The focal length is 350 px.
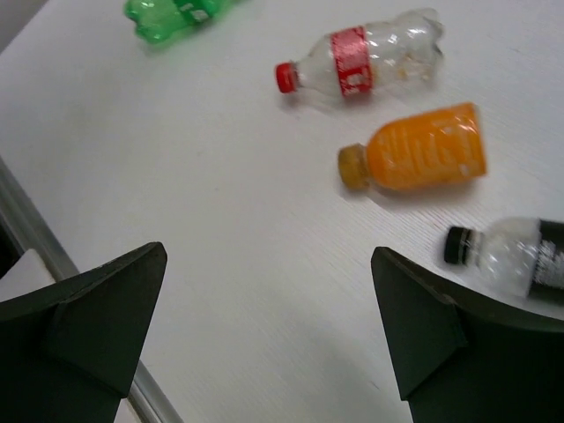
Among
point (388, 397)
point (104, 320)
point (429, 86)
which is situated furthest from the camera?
point (429, 86)

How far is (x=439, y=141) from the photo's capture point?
0.262 meters

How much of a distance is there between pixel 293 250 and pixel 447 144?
0.553 feet

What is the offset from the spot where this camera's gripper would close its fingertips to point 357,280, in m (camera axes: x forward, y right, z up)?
(0.172, 0.076, -0.043)

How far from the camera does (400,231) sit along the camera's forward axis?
32.2 centimetres

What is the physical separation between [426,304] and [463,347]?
0.020 m

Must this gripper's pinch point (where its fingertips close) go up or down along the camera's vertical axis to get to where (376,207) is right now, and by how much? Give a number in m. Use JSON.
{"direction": "up", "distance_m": 0.025}

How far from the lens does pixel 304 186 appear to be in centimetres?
36.2

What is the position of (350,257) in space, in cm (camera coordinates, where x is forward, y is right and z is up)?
(32.9, 6.5, -3.9)

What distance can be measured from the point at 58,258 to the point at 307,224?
1.068 ft

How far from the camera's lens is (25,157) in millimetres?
508

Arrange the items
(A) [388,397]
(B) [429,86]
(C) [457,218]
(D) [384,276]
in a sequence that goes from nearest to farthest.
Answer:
(D) [384,276]
(A) [388,397]
(C) [457,218]
(B) [429,86]

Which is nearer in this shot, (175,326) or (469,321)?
(469,321)

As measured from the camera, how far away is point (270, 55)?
0.422m

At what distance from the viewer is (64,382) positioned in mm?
83

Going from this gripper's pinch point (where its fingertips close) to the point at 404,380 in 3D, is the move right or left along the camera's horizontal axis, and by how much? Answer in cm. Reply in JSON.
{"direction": "right", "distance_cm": 4.6}

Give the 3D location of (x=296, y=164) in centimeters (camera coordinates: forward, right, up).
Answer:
(37.2, 1.5, 5.6)

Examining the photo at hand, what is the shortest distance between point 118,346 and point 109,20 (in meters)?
0.592

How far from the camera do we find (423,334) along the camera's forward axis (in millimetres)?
96

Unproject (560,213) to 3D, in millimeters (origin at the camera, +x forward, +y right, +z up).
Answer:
(287, 234, 3)

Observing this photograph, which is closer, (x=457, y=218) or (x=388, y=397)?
(x=388, y=397)

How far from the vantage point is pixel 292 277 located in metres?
0.341

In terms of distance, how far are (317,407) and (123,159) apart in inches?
14.59

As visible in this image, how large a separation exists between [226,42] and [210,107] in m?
0.095

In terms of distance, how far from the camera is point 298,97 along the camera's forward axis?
394 mm

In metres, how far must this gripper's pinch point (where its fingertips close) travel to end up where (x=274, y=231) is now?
0.210
